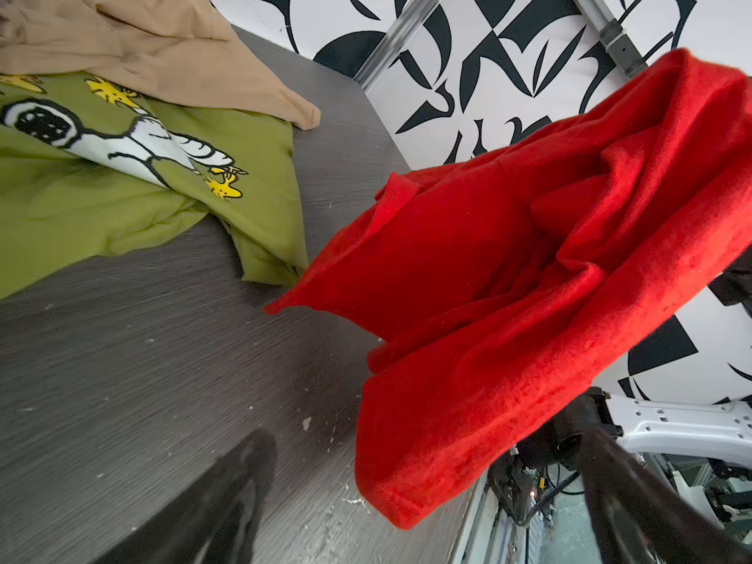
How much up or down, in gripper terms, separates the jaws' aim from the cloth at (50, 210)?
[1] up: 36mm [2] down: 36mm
[1] up: 36mm
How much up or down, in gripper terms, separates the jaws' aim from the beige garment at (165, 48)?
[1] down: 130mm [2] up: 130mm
[2] up: 130mm
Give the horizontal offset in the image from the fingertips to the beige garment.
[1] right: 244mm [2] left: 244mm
[2] left: 244mm
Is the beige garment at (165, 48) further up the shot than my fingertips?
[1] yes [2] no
[1] yes
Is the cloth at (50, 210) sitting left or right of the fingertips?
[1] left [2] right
[1] left
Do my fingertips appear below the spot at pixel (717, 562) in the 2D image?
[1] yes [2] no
[2] no
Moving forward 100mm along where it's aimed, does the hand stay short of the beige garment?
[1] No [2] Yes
[2] Yes
